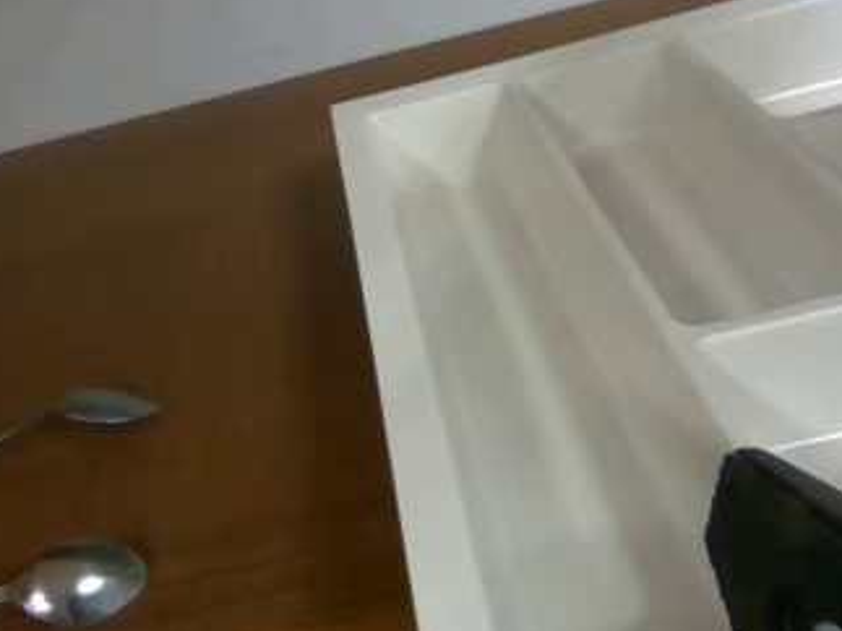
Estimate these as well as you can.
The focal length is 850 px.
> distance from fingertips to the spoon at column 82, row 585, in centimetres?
22.3
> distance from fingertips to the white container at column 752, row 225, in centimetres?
31.8
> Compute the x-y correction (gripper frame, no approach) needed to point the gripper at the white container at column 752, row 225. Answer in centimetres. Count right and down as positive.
18.2, 9.3
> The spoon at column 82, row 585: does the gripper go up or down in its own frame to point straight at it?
down
